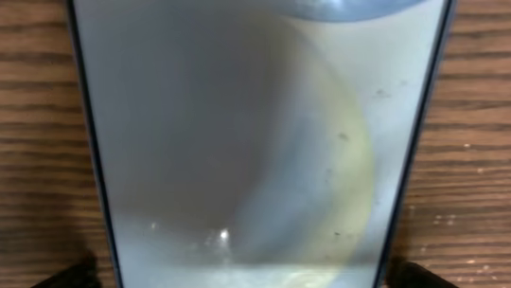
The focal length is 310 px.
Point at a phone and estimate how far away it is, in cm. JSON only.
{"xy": [256, 98], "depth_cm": 6.9}
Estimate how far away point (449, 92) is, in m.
0.076
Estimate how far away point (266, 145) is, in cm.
7.3
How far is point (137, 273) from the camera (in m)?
0.090
